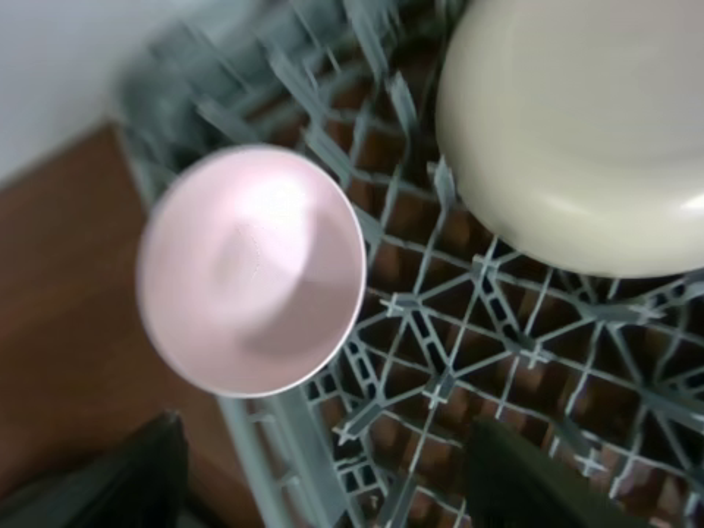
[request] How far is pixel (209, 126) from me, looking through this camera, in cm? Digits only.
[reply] 36.4
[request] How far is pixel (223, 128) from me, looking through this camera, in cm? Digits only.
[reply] 33.6
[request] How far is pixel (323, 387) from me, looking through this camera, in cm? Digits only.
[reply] 34.3
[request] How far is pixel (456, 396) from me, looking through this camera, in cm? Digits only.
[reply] 32.5
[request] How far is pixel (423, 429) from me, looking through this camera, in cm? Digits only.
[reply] 32.3
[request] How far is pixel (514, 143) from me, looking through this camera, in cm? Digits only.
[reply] 23.3
